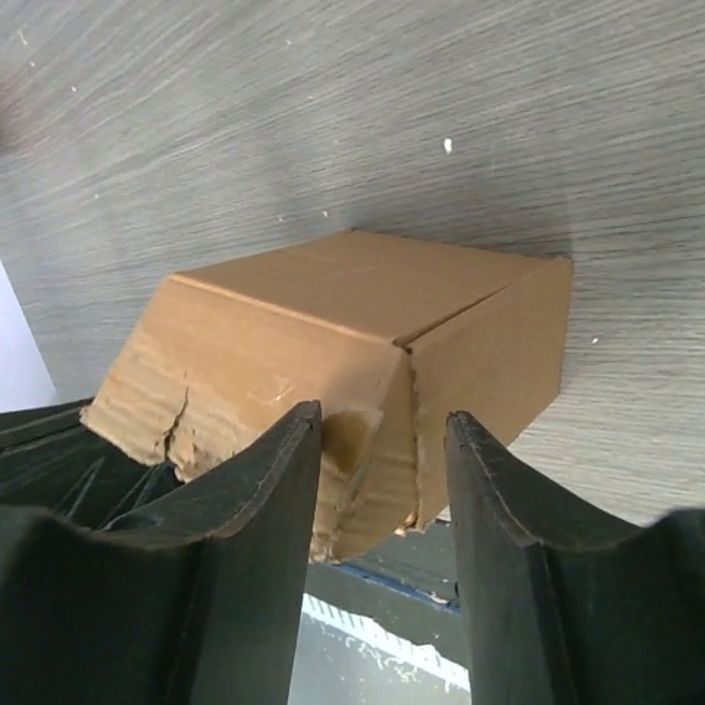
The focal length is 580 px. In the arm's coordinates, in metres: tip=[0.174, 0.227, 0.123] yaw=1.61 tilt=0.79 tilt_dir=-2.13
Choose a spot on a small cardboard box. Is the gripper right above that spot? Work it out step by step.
Small cardboard box: pixel (401, 331)
Spot straight below the gripper: (382, 421)
Gap right in the picture ≈ -0.006 m (measured in the arm's xy plane; from this camera angle, the point appears right of the landing spot)
Gap up in the picture ≈ 0.018 m
Picture right, in the arm's axes = (cos(yaw), sin(yaw)) = (cos(1.61), sin(1.61)) = (-0.039, 0.999)
Picture up, in the arm's axes = (-sin(yaw), cos(yaw)) = (-0.999, -0.039)
Move = gap right × picture right + gap up × picture up = -0.006 × (-0.039, 0.999) + 0.018 × (-0.999, -0.039) = (-0.018, -0.007) m
Goal = tip + move = (0.174, 0.227) + (-0.018, -0.007) = (0.156, 0.220) m
Length of the move = √((-0.018)² + (-0.007)²) = 0.019 m
Lined up (within 0.02 m)? 0.019 < 0.02, so yes
